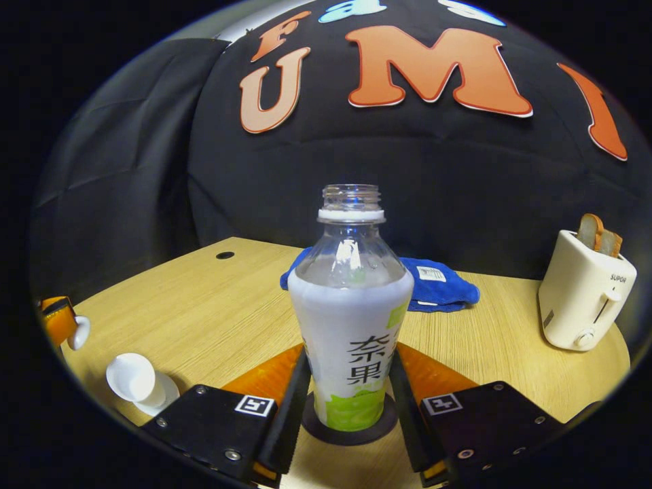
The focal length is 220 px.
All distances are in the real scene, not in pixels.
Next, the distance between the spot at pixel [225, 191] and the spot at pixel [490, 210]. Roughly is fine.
31 in
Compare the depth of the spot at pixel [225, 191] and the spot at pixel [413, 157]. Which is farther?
the spot at pixel [225, 191]
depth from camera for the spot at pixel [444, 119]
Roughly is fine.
12 in
